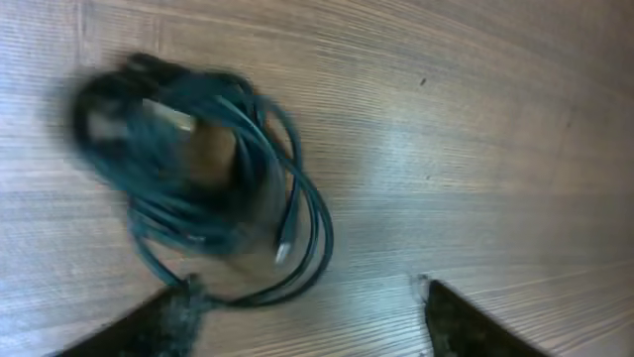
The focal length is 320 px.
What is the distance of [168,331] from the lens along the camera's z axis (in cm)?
7.3

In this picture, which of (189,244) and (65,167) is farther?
(189,244)

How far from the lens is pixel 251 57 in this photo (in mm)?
207

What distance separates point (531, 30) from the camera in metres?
0.323

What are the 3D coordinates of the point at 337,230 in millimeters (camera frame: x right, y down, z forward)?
(16, 42, 264)

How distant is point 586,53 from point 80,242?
1.726 ft

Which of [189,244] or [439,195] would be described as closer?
[189,244]

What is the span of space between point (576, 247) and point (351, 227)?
15.61 inches

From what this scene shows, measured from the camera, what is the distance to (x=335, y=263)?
269 mm

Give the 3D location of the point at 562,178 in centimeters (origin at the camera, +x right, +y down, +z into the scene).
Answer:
(31.1, -0.1, 40.4)

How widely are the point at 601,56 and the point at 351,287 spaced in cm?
41.6

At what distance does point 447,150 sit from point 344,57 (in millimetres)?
137

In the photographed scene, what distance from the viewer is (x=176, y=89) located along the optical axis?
19.0 centimetres

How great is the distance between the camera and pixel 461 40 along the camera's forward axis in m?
0.284

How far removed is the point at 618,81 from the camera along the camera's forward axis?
0.419m

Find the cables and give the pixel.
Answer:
(203,170)

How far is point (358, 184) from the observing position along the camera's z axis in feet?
0.867

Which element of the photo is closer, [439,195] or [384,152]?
[384,152]
